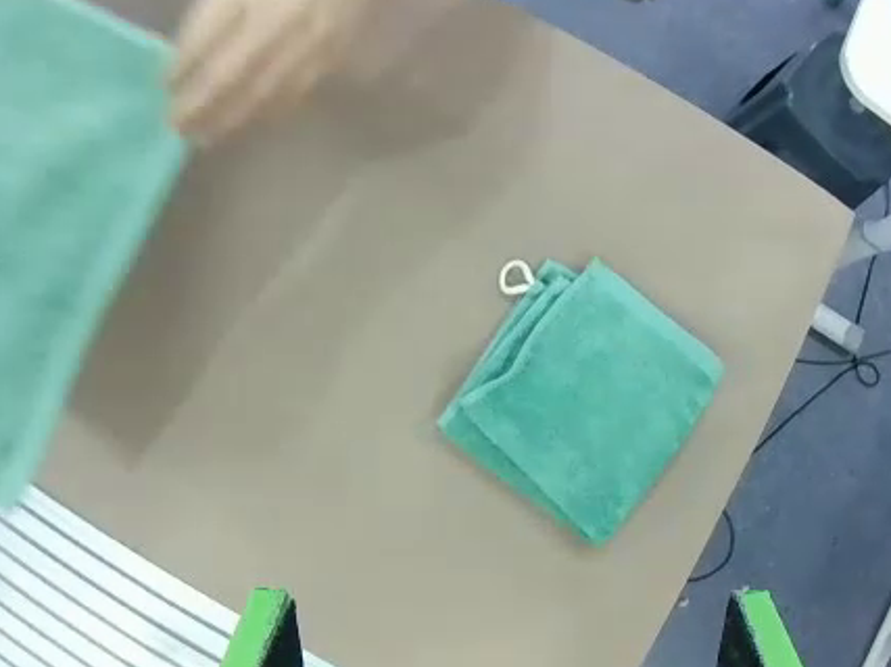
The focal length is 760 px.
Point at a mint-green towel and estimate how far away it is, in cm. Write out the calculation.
Pixel: (589, 388)
Opposite edges: (518, 491), (649, 303)
Size in the image = sqrt((649 - 518)^2 + (491 - 303)^2) = 229 px
Physical size: about 19.3 cm
Distance = focal length * physical size / size in the image = 760 * 19.3 / 229 = 64.1 cm
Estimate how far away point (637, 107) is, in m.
0.664
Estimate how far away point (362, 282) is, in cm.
62.3
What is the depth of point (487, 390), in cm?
58.8
